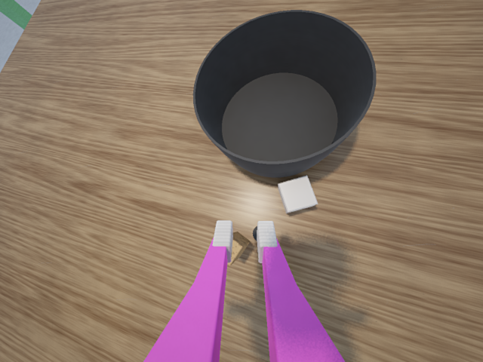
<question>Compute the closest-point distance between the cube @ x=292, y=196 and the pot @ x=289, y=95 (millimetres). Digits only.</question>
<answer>7</answer>
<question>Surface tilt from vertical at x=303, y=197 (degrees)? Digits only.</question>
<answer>90</answer>
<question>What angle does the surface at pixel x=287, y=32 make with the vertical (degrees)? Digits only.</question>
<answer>3</answer>
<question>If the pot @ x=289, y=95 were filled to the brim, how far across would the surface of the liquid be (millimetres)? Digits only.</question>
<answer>163</answer>
